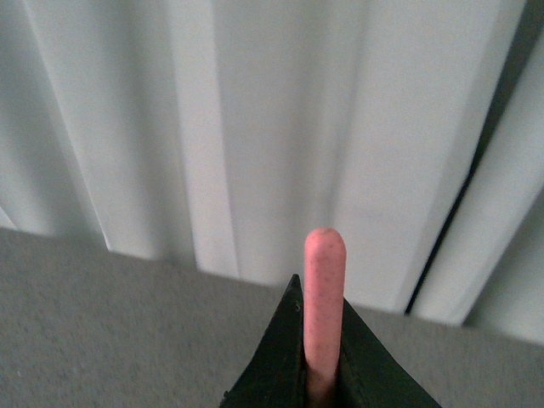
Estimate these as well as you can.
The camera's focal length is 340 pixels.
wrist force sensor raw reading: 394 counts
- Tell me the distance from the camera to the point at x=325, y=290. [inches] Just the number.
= 2.7
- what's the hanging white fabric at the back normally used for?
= covering a window or screening off a space
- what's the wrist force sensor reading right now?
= 394 counts
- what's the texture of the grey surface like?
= finely speckled
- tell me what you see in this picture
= a pink rounded rod-like thing sticks up in front of a black pointed shape, with a grey surface and hanging white curtains behind.
